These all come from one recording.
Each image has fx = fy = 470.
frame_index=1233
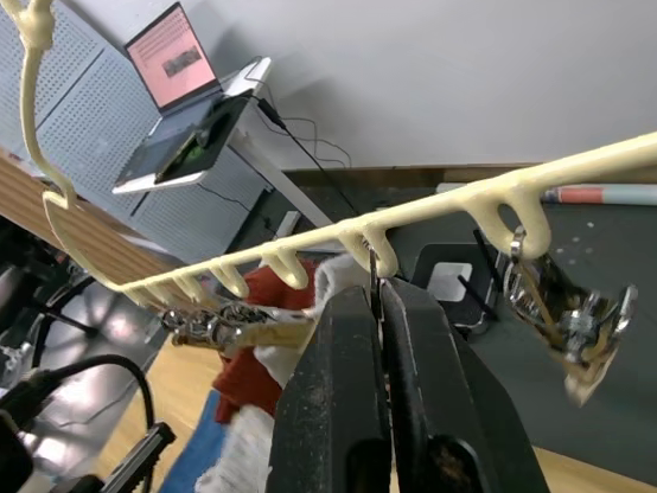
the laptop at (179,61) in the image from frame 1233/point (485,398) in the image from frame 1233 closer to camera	Point (485,398) in the image from frame 1233
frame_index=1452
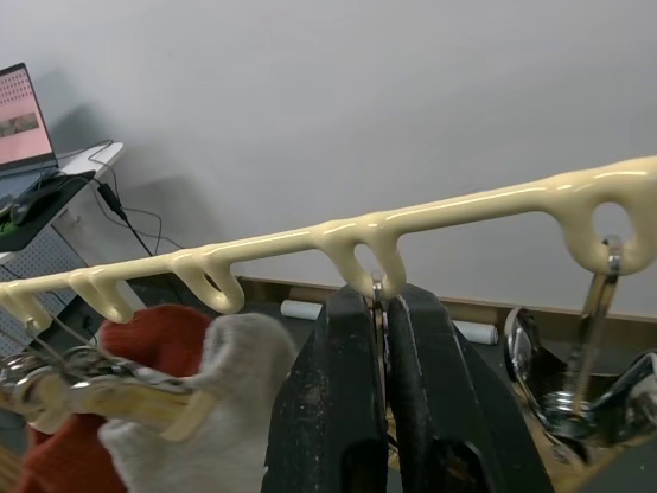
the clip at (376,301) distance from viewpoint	8.9 cm
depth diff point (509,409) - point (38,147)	-100.6 cm
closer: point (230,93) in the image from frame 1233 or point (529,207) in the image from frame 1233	Point (529,207) in the image from frame 1233
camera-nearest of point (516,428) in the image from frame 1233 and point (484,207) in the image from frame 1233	Point (516,428) in the image from frame 1233
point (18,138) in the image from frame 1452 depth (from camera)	108.6 cm
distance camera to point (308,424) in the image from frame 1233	6.2 cm
